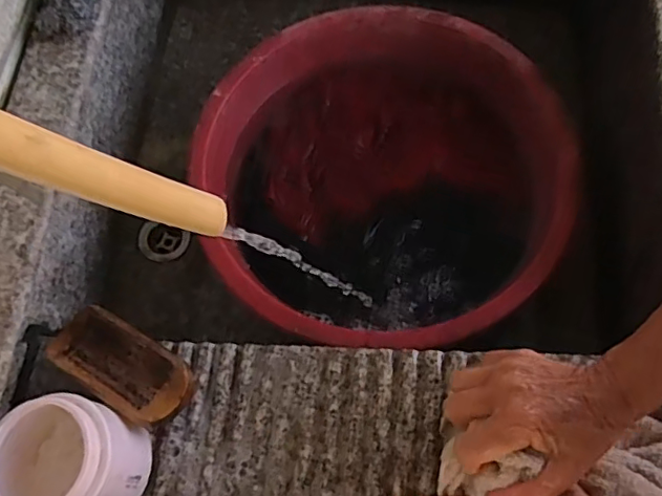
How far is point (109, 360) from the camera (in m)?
0.479
